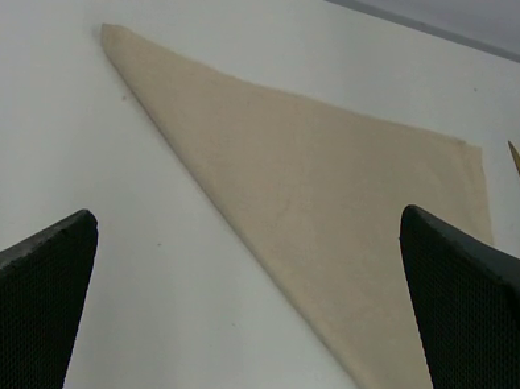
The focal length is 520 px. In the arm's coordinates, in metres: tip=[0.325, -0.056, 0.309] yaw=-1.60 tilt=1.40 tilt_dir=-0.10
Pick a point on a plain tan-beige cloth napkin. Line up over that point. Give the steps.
Plain tan-beige cloth napkin: at (313, 179)
Spot straight below the gripper: (86, 352)
Offset right in the image ≈ 0.205 m
Offset up in the image ≈ 0.182 m
Image right, in the arm's axes = (cos(yaw), sin(yaw)) = (cos(-1.60), sin(-1.60)) = (-0.029, -1.000)
Image up, in the arm's axes = (-sin(yaw), cos(yaw)) = (1.000, -0.029)
Move = offset right × image right + offset up × image up = 0.205 × (-0.029, -1.000) + 0.182 × (1.000, -0.029) = (0.176, -0.210) m
Goal = tip + move = (0.325, -0.056) + (0.176, -0.210) = (0.501, -0.266) m
Length of the move = √(0.176² + (-0.210)²) = 0.274 m
Lined up to begin with (within 0.02 m)? 0.274 ≥ 0.02, so no
